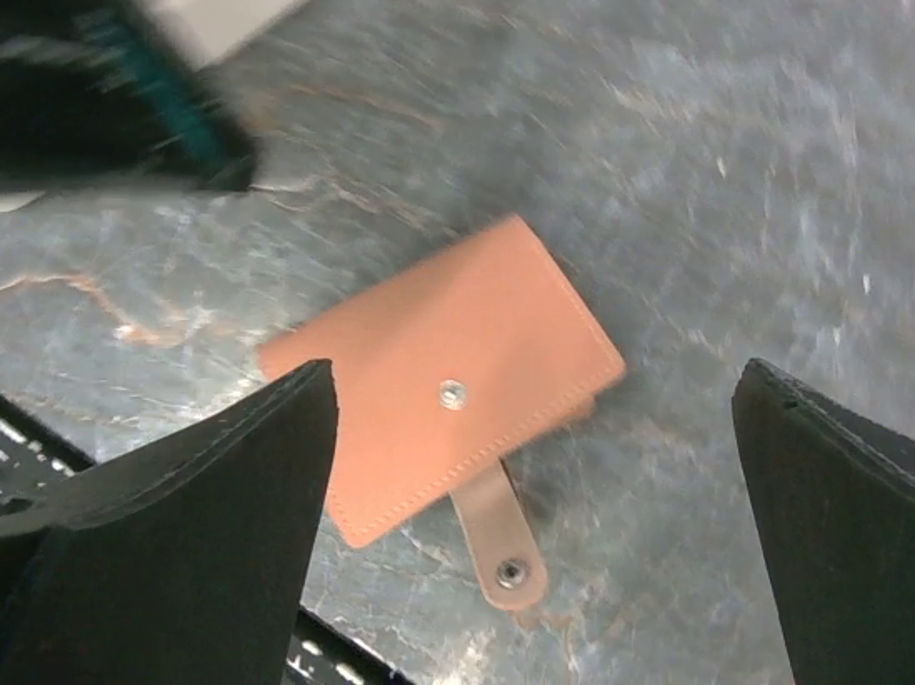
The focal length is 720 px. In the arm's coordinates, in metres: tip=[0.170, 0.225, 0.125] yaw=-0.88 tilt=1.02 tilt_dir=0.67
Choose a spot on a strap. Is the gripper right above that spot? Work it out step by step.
Strap: at (509, 565)
Where the gripper would land: (527, 379)
Offset right in the picture ≈ -0.006 m
Offset up in the picture ≈ -0.067 m
Picture right, in the arm's axes = (cos(yaw), sin(yaw)) = (cos(-0.88), sin(-0.88)) = (0.637, -0.771)
Picture up, in the arm's axes = (-sin(yaw), cos(yaw)) = (0.771, 0.637)
Move = offset right × picture right + offset up × picture up = -0.006 × (0.637, -0.771) + (-0.067) × (0.771, 0.637) = (-0.055, -0.038) m
Goal = tip + move = (0.170, 0.225) + (-0.055, -0.038) = (0.115, 0.187) m
Distance to move = √((-0.055)² + (-0.038)²) = 0.067 m
Lined up (within 0.02 m)? 0.067 ≥ 0.02, so no
